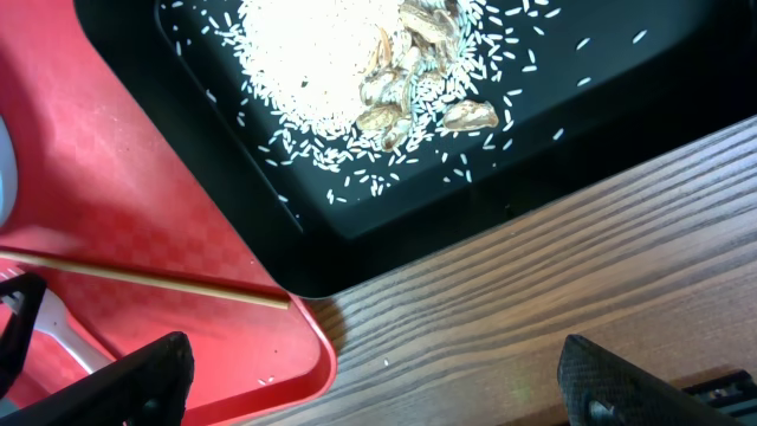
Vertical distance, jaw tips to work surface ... 0.136 metres
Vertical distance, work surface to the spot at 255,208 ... 0.015 metres
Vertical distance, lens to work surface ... 0.206 metres
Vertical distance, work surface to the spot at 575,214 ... 0.000 metres
